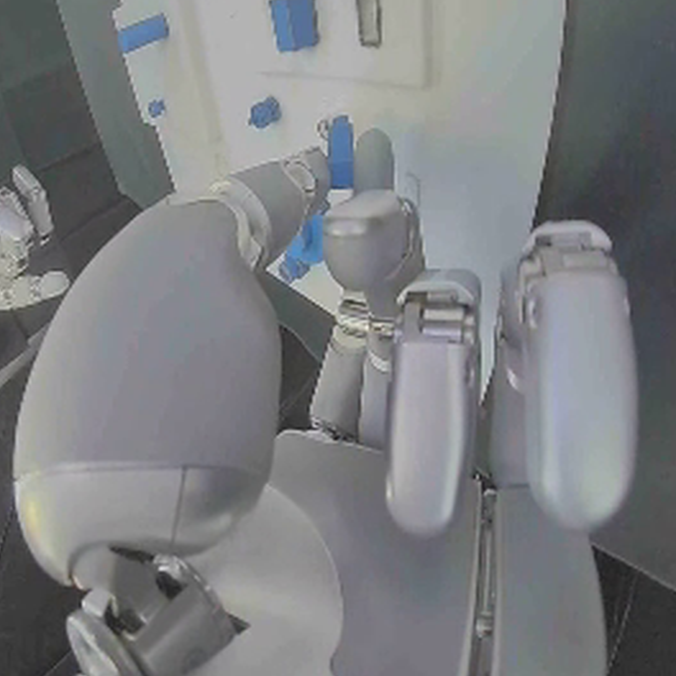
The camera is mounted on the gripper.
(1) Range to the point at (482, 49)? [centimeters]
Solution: about 10.5 centimeters
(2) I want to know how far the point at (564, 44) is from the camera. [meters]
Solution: about 0.090 meters
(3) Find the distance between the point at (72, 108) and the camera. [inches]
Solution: about 30.4 inches
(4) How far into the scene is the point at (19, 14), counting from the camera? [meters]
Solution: about 0.494 meters
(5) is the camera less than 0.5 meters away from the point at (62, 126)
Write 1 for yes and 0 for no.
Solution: 0
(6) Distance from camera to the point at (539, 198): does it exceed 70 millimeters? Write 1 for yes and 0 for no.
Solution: 1
